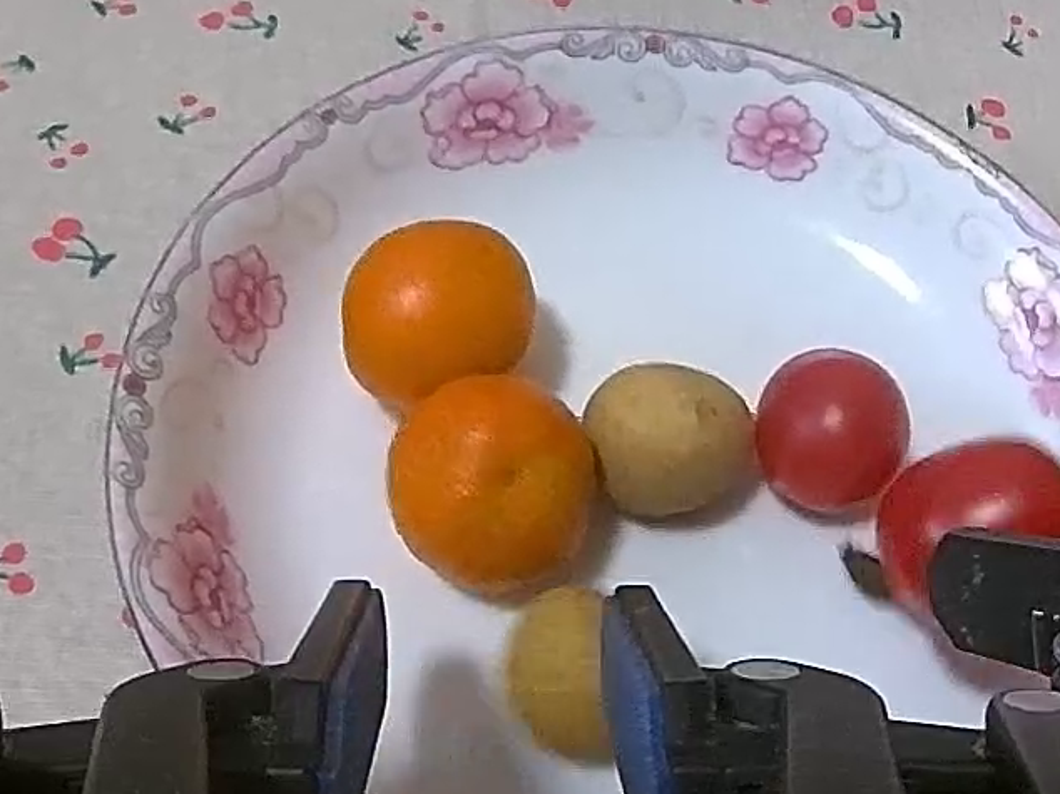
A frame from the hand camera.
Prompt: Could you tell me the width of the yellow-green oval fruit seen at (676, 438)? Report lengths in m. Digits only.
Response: 0.027

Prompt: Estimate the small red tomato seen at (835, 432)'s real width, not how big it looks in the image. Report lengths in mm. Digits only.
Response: 27

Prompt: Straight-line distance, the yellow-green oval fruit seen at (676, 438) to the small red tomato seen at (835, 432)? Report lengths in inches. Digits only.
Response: 1.1

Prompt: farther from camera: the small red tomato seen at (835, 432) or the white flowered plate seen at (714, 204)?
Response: white flowered plate

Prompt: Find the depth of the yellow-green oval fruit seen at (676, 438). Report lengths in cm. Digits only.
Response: 20.5

